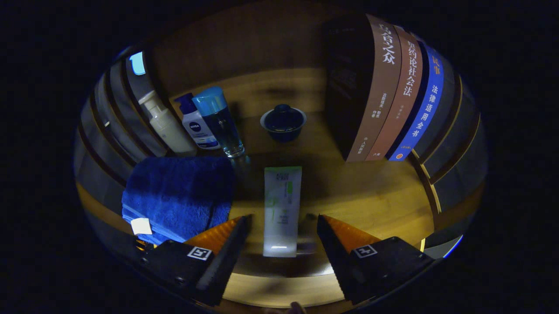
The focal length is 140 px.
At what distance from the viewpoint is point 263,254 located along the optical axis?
0.136 m

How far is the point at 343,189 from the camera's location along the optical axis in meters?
0.184

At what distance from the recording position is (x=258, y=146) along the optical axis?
0.823 feet

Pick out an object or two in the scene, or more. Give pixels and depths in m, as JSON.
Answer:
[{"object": "green label", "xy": [289, 188], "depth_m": 0.192}, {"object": "blue-capped white bottle", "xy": [196, 126], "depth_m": 0.200}, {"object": "dark lidded bowl", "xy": [283, 122], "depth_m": 0.206}, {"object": "wooden countertop", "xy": [375, 196], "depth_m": 0.168}, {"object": "white pump bottle", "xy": [163, 124], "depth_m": 0.168}, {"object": "folded blue towel", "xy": [179, 196], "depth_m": 0.129}]

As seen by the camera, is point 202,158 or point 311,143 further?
point 311,143

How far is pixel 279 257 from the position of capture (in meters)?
0.135

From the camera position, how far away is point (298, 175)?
8.00 inches

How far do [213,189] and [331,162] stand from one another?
0.173m

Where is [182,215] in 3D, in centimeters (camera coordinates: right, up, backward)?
(-10.7, -6.4, -11.4)

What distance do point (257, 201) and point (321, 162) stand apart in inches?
4.66

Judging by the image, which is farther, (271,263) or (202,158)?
(202,158)

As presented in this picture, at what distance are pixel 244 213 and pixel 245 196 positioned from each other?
0.100 ft

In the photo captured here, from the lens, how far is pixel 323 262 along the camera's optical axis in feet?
0.407

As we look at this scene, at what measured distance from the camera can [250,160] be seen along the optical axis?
0.234 metres

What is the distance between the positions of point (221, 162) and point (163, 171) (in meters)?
0.094

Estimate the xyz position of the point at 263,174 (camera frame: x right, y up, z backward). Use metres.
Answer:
(-0.029, -0.020, -0.214)

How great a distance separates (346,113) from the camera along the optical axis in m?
0.184

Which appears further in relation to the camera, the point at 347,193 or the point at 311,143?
the point at 311,143
